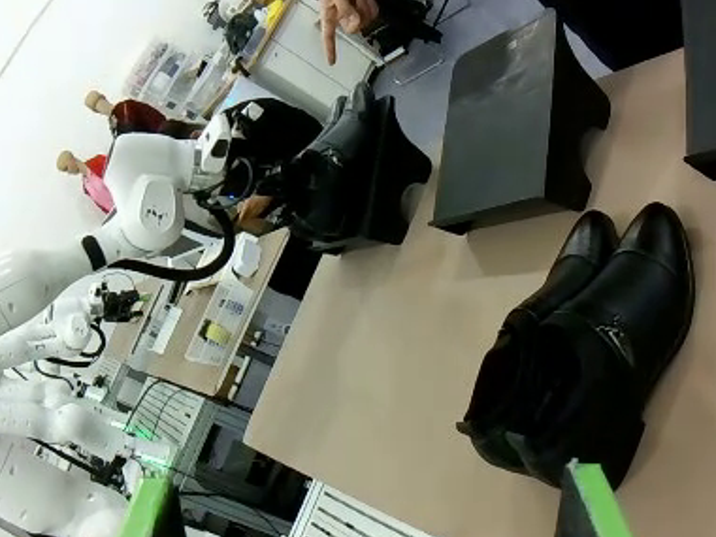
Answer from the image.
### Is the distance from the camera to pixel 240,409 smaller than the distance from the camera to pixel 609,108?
Nope.

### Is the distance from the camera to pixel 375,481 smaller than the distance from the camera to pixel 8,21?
Yep.

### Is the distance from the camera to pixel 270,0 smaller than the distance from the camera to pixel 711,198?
Nope.

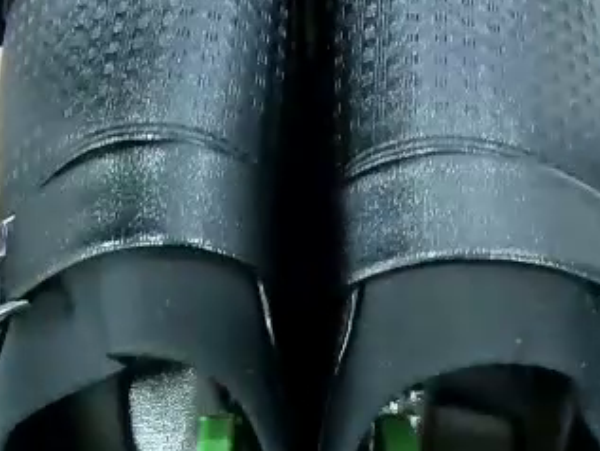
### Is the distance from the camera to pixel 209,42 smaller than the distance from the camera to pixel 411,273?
Nope.

